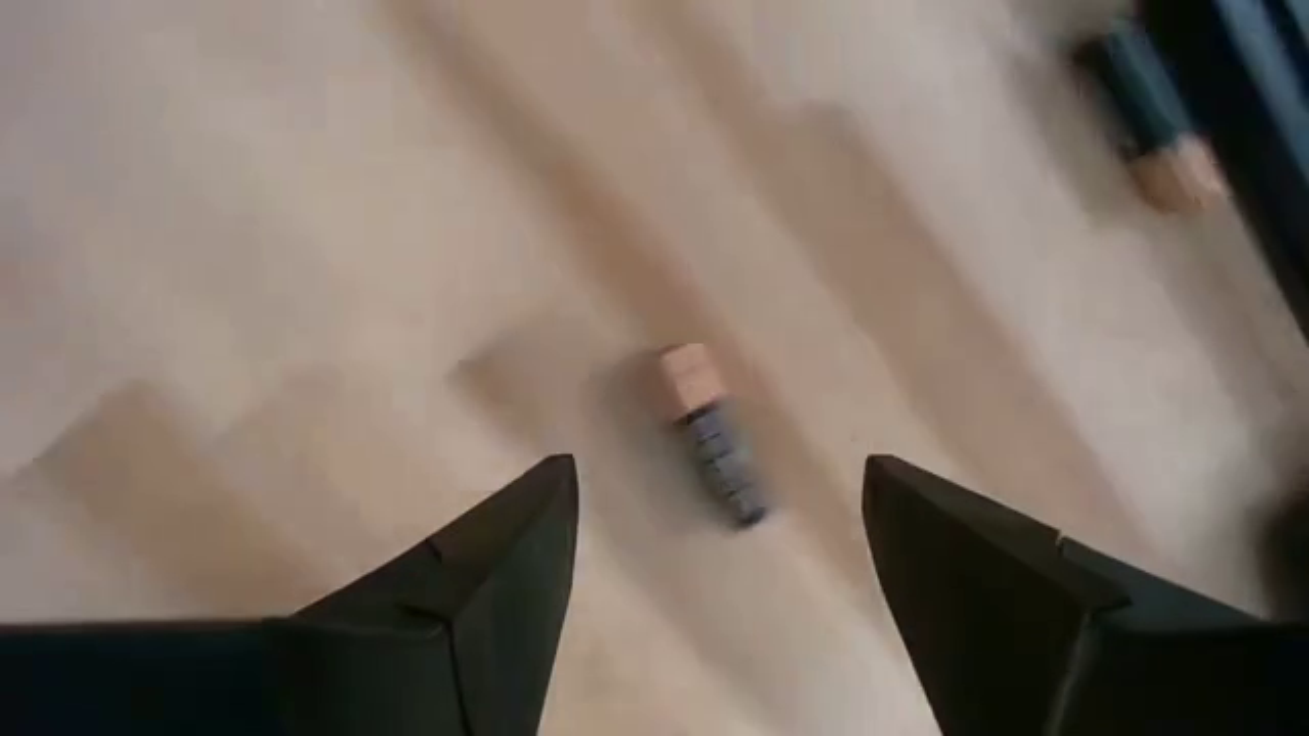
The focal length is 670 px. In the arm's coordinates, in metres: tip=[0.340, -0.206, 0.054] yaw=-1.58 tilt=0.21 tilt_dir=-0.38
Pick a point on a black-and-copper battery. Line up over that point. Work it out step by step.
Black-and-copper battery: at (698, 391)
Where the gripper would land: (693, 407)
Gap right in the image ≈ 0.001 m
Gap up in the image ≈ 0.004 m
Image right, in the arm's axes = (cos(yaw), sin(yaw)) = (cos(-1.58), sin(-1.58)) = (-0.009, -1.000)
Image up, in the arm's axes = (-sin(yaw), cos(yaw)) = (1.000, -0.009)
Move = gap right × image right + gap up × image up = 0.001 × (-0.009, -1.000) + 0.004 × (1.000, -0.009) = (0.004, -0.001) m
Goal = tip + move = (0.340, -0.206) + (0.004, -0.001) = (0.344, -0.207) m
Distance to move = √(0.004² + (-0.001)²) = 0.004 m
Lined up before moving (within 0.02 m)? 0.004 < 0.02, so yes
